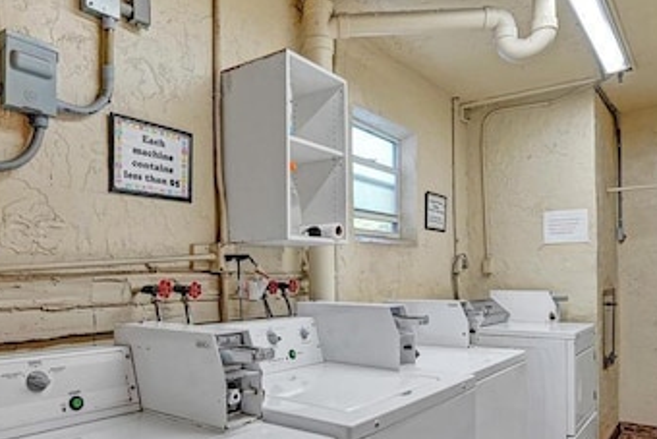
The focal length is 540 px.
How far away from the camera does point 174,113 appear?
1.98 m

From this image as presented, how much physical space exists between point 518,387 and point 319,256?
1013mm

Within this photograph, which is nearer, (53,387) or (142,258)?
(53,387)

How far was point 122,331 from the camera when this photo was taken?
4.83 feet

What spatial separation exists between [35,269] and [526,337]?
8.12 feet

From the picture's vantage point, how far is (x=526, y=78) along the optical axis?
3584mm

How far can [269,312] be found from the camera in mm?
2190

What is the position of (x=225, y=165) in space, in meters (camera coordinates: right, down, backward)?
(-0.39, -0.20, -2.12)

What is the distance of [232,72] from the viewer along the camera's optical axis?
213 centimetres

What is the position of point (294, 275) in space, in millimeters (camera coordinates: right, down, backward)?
(-148, 259, -2378)

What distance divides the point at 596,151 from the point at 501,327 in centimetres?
141

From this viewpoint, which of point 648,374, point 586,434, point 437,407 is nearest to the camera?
point 437,407

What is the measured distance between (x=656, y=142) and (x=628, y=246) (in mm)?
822

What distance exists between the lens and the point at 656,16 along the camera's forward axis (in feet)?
9.26

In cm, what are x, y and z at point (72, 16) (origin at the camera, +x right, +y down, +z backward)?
(-77, -60, -173)

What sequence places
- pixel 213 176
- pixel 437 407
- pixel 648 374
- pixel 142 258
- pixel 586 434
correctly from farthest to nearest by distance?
pixel 648 374 > pixel 586 434 > pixel 213 176 > pixel 142 258 > pixel 437 407

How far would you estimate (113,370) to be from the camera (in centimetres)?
136

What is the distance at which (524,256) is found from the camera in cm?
382

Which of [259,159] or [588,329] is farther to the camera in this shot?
[588,329]

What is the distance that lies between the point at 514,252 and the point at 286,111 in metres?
2.51

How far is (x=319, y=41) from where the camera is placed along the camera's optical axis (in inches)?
100

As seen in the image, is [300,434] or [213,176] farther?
[213,176]

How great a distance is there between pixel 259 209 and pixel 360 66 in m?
1.35
